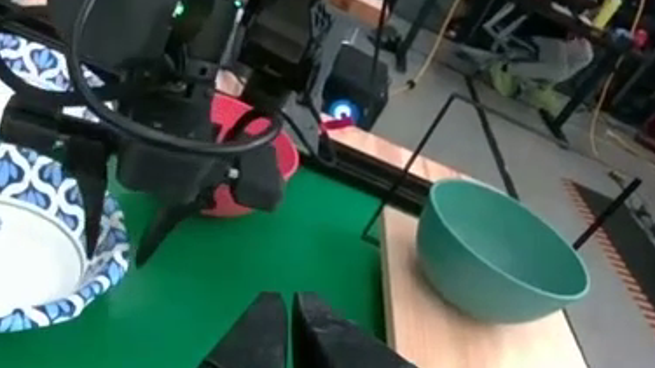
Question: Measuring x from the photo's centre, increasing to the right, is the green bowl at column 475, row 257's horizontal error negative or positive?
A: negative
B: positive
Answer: B

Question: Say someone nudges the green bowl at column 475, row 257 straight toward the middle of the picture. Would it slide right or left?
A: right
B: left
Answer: B

